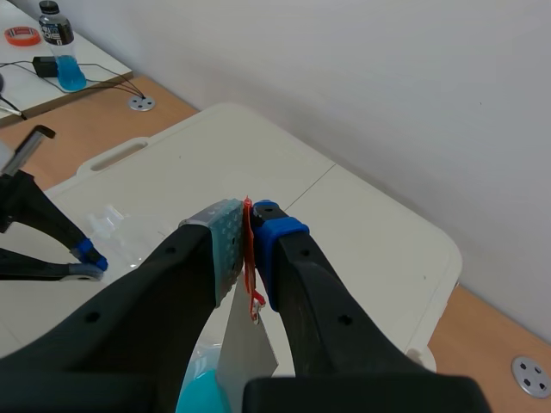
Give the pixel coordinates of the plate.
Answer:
[244, 354]

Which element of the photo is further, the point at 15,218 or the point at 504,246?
the point at 504,246

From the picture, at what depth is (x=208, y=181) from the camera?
21.86 inches

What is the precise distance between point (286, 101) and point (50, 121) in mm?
622

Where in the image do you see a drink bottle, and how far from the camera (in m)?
[61,54], 0.899 m

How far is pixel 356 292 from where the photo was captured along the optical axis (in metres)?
0.473

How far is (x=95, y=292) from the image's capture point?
41.0 centimetres

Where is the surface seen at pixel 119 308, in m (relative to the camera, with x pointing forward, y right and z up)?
(0.066, -0.032, -0.020)

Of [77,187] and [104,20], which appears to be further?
[104,20]

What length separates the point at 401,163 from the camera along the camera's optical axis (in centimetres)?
70.7

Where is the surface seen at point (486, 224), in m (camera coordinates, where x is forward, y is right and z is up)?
(0.672, 0.415, -0.041)

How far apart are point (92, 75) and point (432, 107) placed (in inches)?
37.67

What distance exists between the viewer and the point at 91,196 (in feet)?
1.619

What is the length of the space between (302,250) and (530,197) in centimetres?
66.3

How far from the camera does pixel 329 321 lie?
0.065 meters

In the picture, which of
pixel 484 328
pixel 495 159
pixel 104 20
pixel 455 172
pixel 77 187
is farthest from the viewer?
pixel 104 20

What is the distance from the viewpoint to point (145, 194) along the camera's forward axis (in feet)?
1.692

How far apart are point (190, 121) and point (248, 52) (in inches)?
10.17

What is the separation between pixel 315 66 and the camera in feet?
2.283

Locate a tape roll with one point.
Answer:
[21,36]
